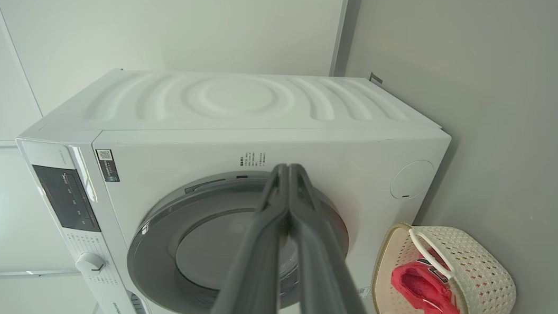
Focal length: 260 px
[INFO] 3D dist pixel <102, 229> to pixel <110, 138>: 17.3 centimeters
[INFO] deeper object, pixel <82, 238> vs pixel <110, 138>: pixel <82, 238>
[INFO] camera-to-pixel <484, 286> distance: 38.3 centimeters
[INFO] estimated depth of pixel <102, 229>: 43.3 centimeters
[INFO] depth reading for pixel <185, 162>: 39.0 centimeters
